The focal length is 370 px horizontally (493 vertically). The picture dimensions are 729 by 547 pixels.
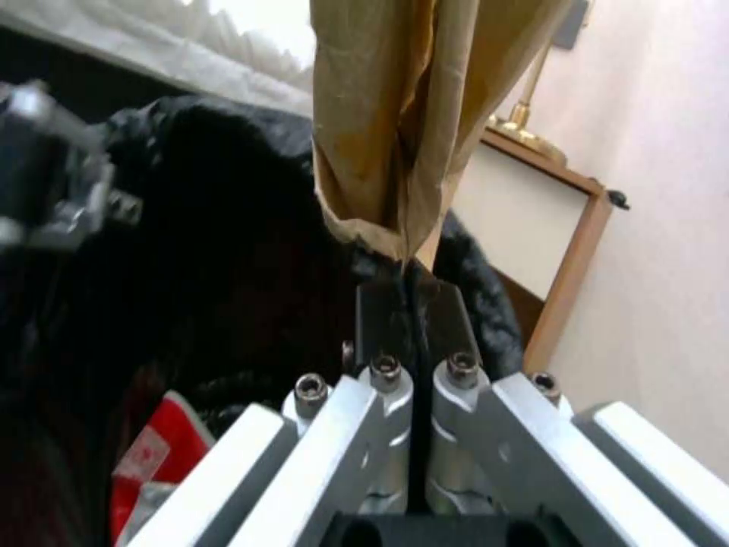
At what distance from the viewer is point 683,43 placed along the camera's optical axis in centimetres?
82.6

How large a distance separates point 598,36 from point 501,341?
99.3 cm

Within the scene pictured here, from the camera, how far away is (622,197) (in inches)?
30.15

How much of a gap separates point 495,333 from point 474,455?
5.31 inches

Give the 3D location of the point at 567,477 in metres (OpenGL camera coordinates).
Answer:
(0.034, -0.026, -0.062)

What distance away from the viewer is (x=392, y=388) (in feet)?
0.304

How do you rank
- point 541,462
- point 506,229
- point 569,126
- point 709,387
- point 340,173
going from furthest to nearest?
point 569,126, point 709,387, point 506,229, point 340,173, point 541,462

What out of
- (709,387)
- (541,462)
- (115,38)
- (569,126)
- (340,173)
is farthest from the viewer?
(569,126)

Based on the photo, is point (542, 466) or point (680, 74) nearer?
point (542, 466)

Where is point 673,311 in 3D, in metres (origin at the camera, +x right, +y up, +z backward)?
(0.702, -0.061, -0.837)

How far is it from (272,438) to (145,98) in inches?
21.27

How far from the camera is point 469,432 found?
0.290 ft

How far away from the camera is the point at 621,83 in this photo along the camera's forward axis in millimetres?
892

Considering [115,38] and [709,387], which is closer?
[115,38]

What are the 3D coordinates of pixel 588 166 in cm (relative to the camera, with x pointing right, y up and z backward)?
(56.6, 20.8, -93.2)

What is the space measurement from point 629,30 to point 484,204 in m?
0.576

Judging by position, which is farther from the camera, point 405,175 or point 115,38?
point 115,38

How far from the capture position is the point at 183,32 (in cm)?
44.6

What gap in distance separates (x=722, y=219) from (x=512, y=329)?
2.958ft

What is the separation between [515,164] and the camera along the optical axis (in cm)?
64.6

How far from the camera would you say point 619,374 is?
89.3 centimetres

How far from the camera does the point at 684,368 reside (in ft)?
2.704

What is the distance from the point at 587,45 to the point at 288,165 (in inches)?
39.99
